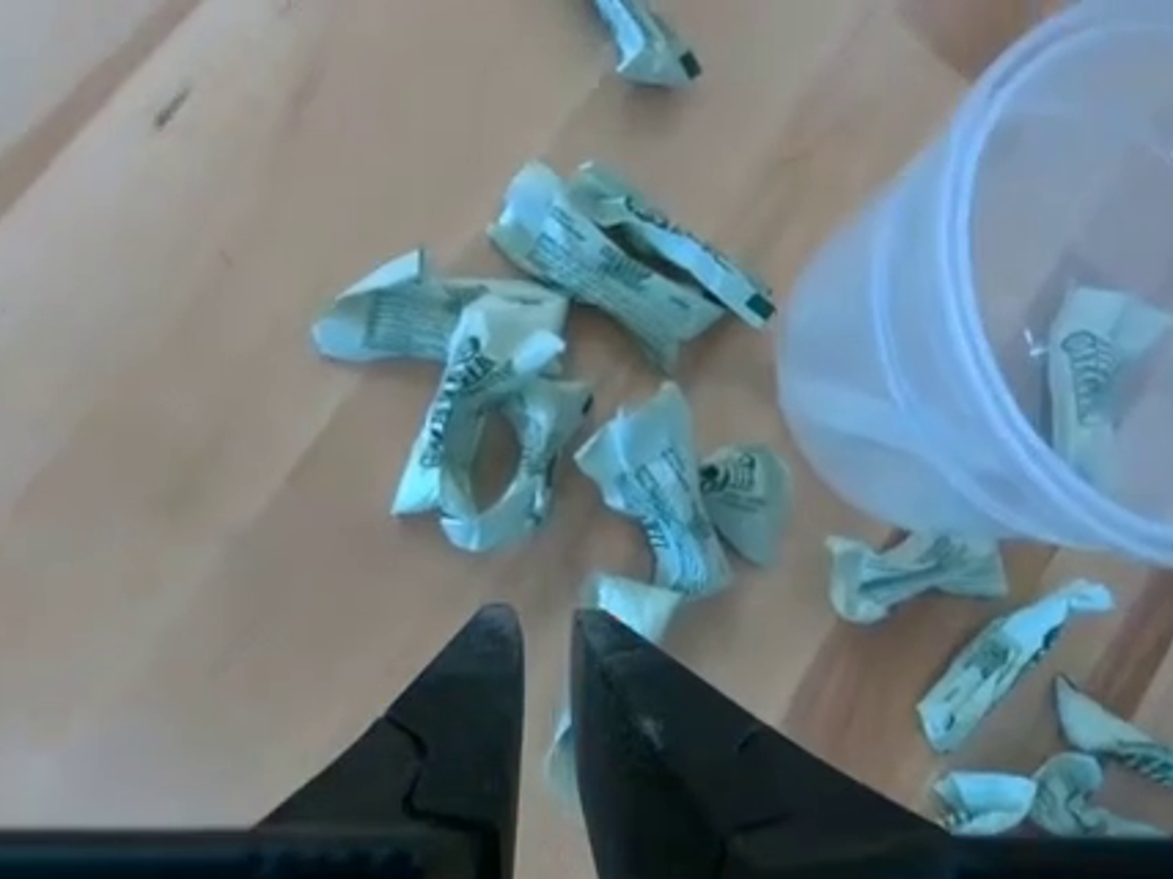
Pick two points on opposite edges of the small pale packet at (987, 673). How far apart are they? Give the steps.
Actual size ≈ 5.5 cm
Edge pixels: (924, 731), (1087, 583)
Apparent size = sqrt((1087 - 924)^2 + (731 - 583)^2) = 220 px
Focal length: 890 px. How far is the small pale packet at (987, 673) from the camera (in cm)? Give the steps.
Depth = focal length * actual size / apparent size = 890 * 5.5 / 220 = 22.2 cm
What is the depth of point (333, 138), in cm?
22.0
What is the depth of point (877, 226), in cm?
18.7
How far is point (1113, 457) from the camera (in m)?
0.251
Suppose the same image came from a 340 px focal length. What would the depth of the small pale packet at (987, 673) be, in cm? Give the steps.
Depth = focal length * actual size / apparent size = 340 * 5.5 / 220 = 8.5 cm
